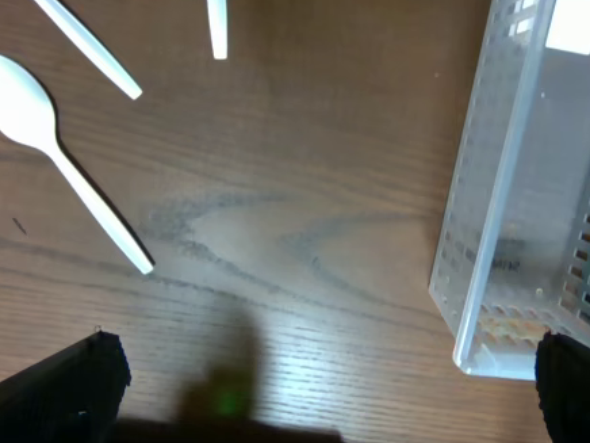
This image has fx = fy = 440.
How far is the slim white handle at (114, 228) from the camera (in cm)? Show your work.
Physical span ≈ 10.2 cm
Endpoints: (50, 150), (150, 271)
Span in the image = √((150 - 50)² + (271 - 150)²) = 157 px
Distance = focal length · physical span / span in the image = 440 · 10.2 / 157 = 28.6 cm
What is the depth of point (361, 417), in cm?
35.2
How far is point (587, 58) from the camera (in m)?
0.31
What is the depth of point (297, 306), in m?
0.33
